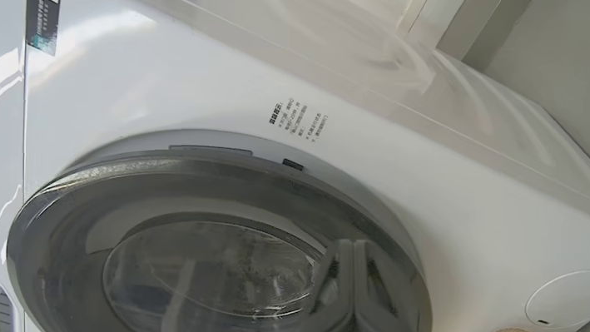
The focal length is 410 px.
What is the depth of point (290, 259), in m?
0.488
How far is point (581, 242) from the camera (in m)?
0.424
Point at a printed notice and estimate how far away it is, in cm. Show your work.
Location: (295, 116)
Endpoints: (274, 107), (322, 131)
Apparent size = √((322 - 274)² + (131 - 107)²) = 54 px
Actual size ≈ 4.6 cm
Distance from the camera = focal length × actual size / apparent size = 410 × 4.6 / 54 = 34.9 cm
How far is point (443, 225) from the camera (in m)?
0.416
